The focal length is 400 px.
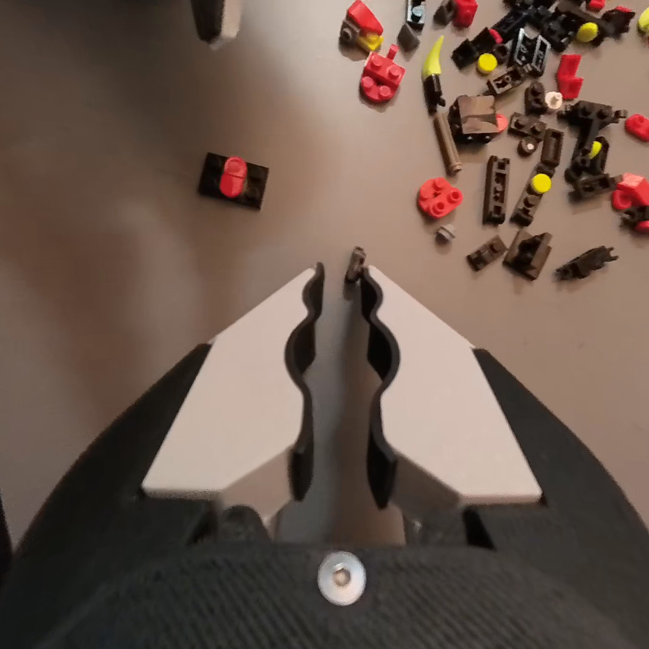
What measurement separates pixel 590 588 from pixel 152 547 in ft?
0.197

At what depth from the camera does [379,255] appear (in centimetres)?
16.0

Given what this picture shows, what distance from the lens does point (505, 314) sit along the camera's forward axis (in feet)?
0.539

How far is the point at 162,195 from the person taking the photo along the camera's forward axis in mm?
153

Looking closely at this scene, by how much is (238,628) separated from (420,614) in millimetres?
21

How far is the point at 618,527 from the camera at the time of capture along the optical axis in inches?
2.31

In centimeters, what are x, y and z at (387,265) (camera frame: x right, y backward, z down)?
(2.7, -16.0, -2.5)

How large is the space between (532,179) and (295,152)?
0.331 ft

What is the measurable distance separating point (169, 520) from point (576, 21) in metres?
0.240

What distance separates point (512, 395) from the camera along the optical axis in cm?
8.0

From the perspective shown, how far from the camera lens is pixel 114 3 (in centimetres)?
15.2

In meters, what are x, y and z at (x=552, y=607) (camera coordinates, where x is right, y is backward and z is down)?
(0.027, -0.048, 0.033)

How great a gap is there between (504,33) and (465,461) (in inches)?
7.42

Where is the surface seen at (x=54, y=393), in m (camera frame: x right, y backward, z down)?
(-0.095, -0.147, 0.023)

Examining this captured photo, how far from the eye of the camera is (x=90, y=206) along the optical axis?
0.150 m

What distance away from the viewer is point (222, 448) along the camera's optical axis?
2.86 inches

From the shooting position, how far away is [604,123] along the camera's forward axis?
0.166 m

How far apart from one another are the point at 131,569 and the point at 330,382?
0.104 m
